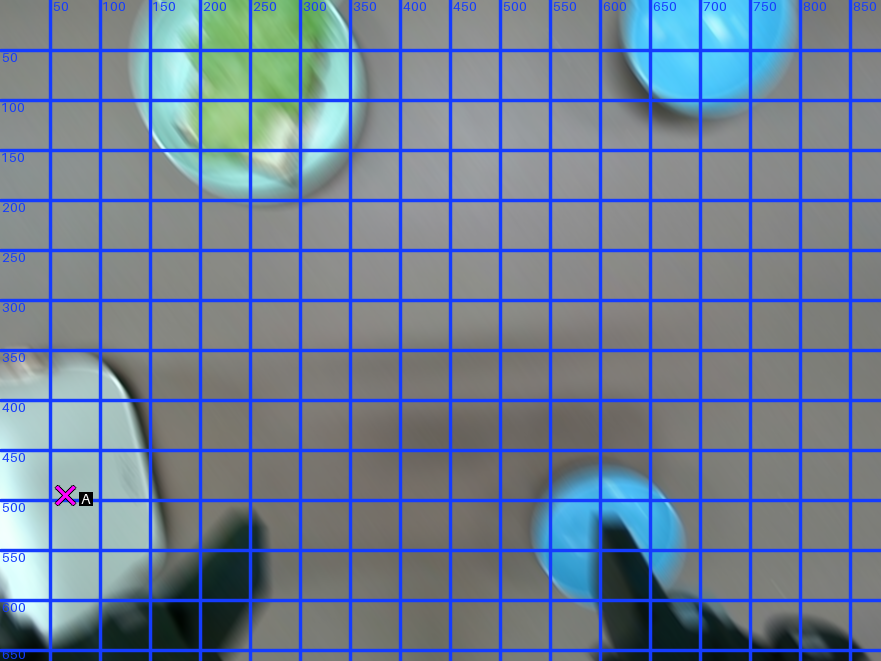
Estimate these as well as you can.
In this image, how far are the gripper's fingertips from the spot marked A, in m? That's about 0.428 meters.
